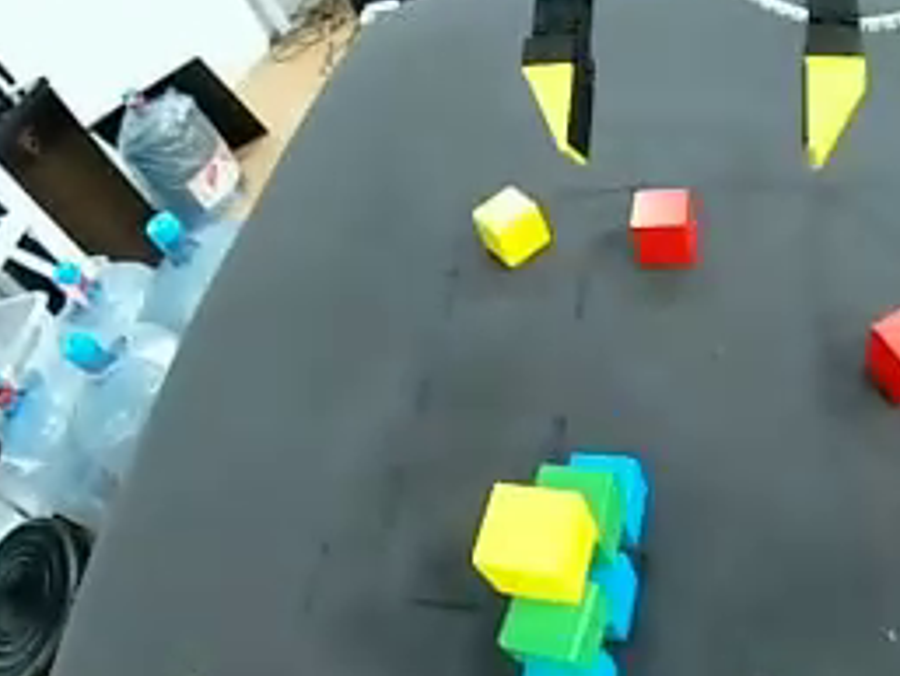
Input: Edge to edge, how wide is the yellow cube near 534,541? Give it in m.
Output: Around 0.040 m across.
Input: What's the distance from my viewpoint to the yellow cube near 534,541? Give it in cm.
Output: Roughly 23.8 cm.
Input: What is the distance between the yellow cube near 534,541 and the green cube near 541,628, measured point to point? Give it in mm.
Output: Somewhere around 36 mm.
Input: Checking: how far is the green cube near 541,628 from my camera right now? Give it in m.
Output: Looks like 0.251 m.
